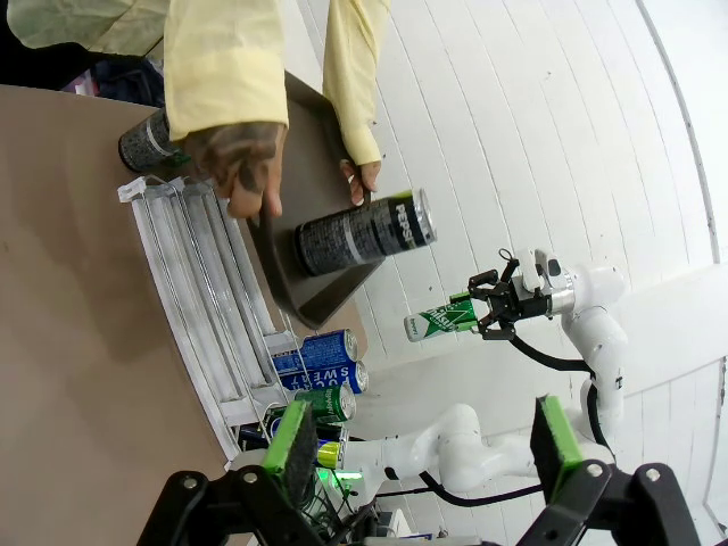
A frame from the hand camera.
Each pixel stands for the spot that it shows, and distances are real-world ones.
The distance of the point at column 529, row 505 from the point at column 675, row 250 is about one hundred seventy-three centimetres.
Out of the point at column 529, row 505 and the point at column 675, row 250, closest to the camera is the point at column 675, row 250.
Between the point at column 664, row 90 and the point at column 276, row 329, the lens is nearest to the point at column 276, row 329.
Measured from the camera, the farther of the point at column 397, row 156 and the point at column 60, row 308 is the point at column 397, row 156.
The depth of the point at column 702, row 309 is one hundred seventy-one centimetres.
